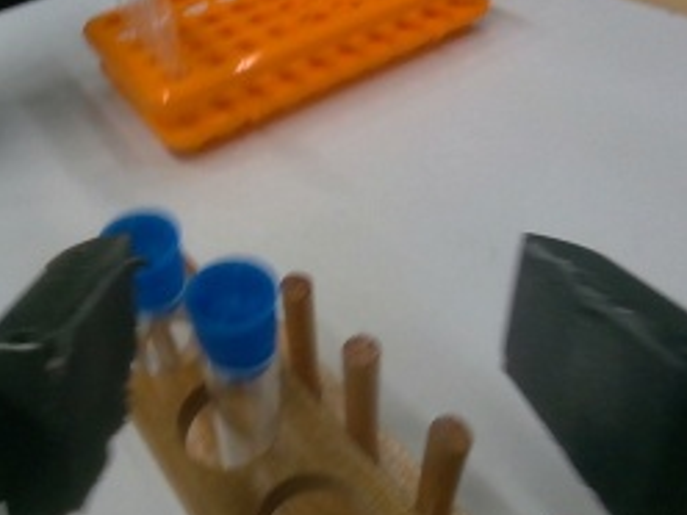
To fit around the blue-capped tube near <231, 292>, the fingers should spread 12 millimeters.
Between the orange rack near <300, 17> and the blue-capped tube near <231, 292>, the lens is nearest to the blue-capped tube.
